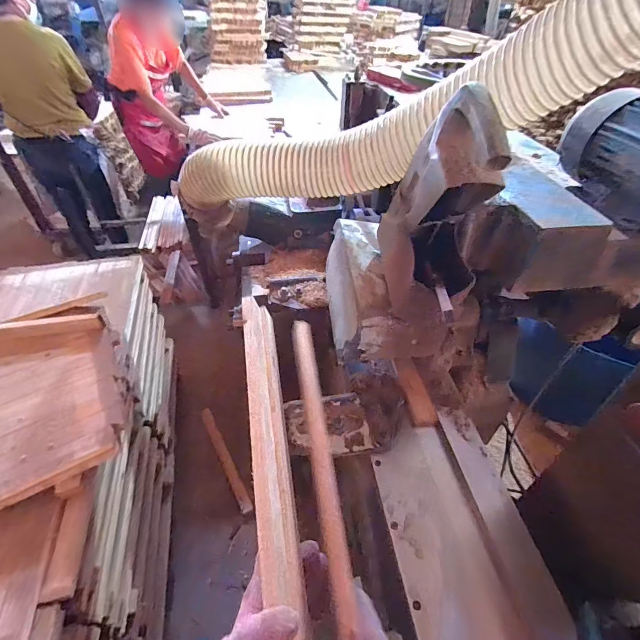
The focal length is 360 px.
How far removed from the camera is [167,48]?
2.075 m

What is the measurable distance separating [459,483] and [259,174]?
72.4 cm

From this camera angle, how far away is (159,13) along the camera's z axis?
193.7cm

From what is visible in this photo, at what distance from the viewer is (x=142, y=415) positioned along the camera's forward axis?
1107mm

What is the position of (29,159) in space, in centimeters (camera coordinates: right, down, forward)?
(-150.2, -83.1, 187.4)

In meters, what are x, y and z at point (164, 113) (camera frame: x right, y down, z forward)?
(-0.930, -1.236, 2.165)

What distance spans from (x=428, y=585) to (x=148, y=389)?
989mm

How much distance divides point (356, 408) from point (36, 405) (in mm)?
672

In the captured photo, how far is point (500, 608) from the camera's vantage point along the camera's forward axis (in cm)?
50.4

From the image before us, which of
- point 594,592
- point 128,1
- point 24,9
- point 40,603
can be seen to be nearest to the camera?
point 594,592

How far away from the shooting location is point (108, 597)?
741 millimetres

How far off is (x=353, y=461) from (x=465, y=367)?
41.2 cm

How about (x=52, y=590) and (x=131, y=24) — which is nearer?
(x=52, y=590)

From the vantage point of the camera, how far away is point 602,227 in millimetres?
605

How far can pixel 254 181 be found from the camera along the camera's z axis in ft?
2.623

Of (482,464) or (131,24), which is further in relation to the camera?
(131,24)

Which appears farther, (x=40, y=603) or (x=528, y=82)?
(x=40, y=603)

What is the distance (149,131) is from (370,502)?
8.581 ft

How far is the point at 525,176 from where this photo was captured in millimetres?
762

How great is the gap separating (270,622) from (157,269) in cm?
203.7

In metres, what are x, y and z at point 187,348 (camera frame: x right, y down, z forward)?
(-0.779, 0.169, 2.123)

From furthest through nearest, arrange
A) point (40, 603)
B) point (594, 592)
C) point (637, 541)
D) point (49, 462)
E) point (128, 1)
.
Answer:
1. point (128, 1)
2. point (49, 462)
3. point (40, 603)
4. point (594, 592)
5. point (637, 541)

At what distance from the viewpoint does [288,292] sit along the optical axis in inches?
37.44
